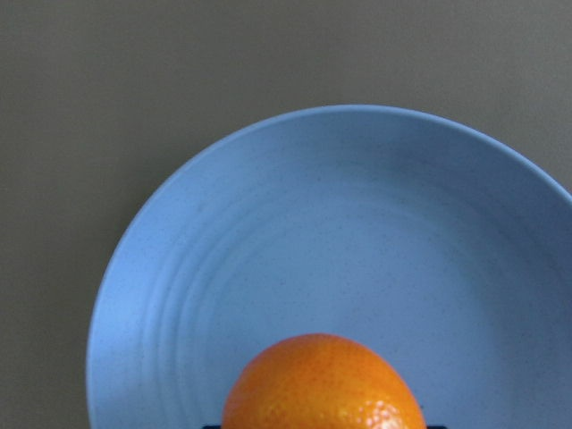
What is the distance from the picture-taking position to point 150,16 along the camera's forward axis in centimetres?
21.6

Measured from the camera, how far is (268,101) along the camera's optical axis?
0.204m

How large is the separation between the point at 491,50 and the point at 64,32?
0.714 ft

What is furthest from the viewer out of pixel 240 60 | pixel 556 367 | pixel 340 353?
pixel 240 60

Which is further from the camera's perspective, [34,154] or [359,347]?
[34,154]

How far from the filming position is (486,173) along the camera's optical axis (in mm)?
165

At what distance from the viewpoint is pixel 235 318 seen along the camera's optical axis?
0.199 metres

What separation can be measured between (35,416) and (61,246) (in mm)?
92

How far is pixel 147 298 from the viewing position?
192 millimetres

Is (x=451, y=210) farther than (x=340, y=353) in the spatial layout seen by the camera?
Yes

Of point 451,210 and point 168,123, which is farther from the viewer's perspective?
point 168,123

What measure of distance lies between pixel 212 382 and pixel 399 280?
0.332 feet

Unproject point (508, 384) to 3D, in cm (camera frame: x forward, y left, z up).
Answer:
(17.7, -9.5, -7.4)

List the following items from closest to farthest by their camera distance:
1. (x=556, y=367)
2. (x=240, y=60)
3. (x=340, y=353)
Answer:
(x=340, y=353)
(x=556, y=367)
(x=240, y=60)

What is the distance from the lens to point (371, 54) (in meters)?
0.196

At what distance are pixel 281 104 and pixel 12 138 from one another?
150 millimetres

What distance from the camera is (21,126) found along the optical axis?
226 millimetres

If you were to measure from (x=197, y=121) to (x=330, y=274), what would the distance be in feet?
0.333

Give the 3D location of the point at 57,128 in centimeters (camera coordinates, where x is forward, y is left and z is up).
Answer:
(22.2, 12.3, 4.6)

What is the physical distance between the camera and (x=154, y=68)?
0.214 metres

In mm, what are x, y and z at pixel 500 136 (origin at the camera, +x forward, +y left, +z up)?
(186, -96, 35)

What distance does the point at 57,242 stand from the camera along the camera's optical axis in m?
0.220

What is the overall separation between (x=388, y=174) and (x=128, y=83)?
142 millimetres
